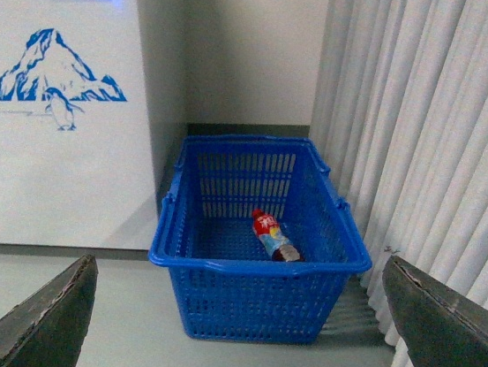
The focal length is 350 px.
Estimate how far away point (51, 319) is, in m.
0.076
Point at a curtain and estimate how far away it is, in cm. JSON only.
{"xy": [420, 133], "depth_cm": 53.4}
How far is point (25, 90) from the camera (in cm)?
61.1
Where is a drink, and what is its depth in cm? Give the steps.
Position in the image: (276, 237)
Opposite edges: (263, 243), (281, 231)
Apparent size = sqrt((281 - 263)^2 + (243 - 231)^2) = 22 px
Real size: about 5.3 cm
Depth = focal length * real size / apparent size = 350 * 5.3 / 22 = 84.3 cm
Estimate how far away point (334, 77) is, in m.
0.884
